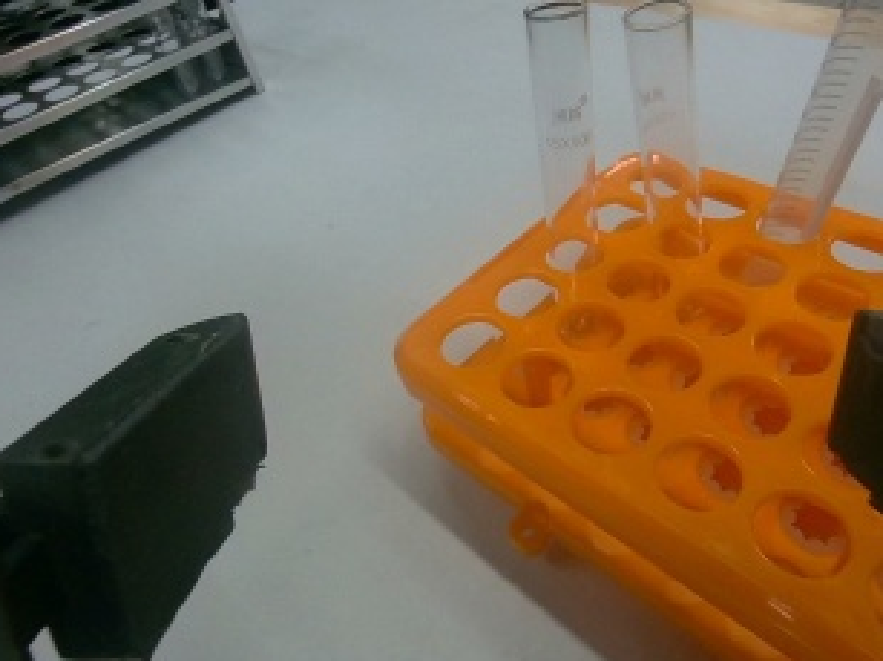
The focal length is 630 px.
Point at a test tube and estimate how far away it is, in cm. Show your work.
Location: (671, 150)
Edges: (637, 128), (694, 125)
Span in the image = sqrt((694 - 637)^2 + (128 - 125)^2) = 57 px
True span ≈ 1.4 cm
Distance = focal length * true span / span in the image = 630 * 1.4 / 57 = 15.5 cm
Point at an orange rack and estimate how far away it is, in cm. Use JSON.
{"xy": [622, 380], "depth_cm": 15.2}
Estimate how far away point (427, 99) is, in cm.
38.3
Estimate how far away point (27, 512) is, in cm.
5.9
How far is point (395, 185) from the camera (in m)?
0.320
